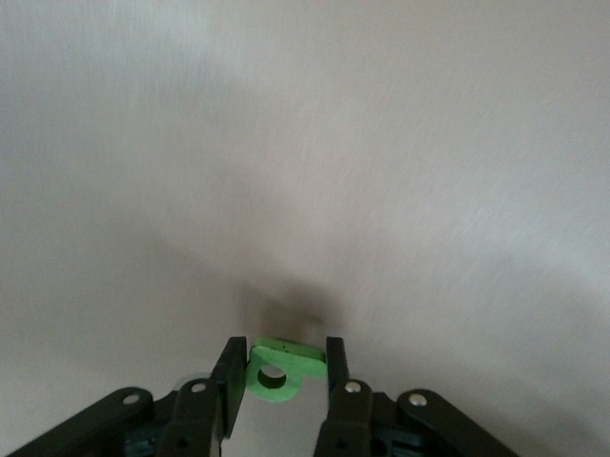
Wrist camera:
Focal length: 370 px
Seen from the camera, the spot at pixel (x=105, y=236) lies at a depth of 15.9 centimetres.
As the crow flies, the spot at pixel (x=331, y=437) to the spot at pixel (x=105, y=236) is 12.6 centimetres.
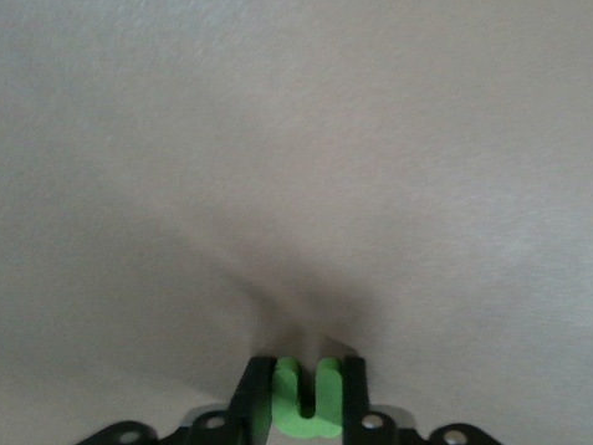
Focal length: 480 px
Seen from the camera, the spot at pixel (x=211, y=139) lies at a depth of 14.4 centimetres.
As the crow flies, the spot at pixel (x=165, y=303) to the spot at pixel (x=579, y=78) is 14.4 centimetres.
